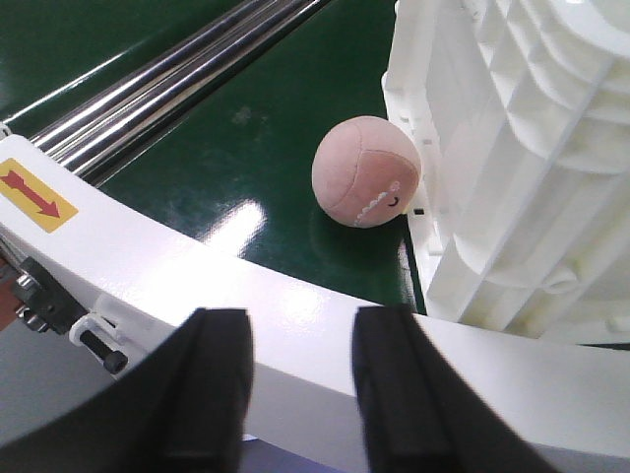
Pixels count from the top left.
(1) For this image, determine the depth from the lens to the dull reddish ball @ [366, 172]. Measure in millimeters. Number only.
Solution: 328
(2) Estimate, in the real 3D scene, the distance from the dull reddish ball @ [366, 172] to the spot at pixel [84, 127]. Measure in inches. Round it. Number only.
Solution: 12
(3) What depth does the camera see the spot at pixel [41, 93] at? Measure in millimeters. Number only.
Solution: 495
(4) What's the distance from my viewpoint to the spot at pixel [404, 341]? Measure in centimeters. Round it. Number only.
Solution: 9
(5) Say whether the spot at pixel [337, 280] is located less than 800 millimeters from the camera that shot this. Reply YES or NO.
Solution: YES
